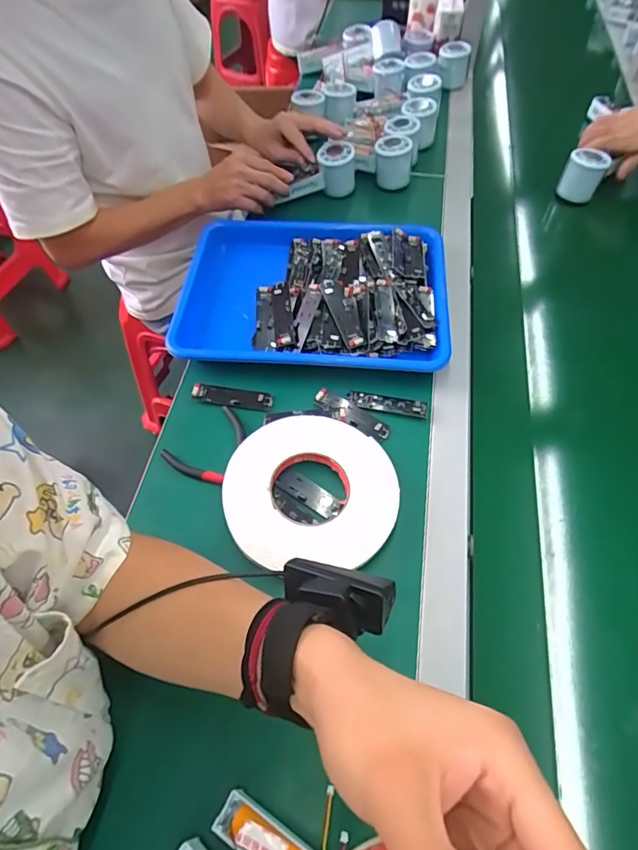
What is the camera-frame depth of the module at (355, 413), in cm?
53.9
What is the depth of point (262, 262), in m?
0.601
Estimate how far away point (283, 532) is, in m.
0.470
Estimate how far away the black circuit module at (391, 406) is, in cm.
55.1
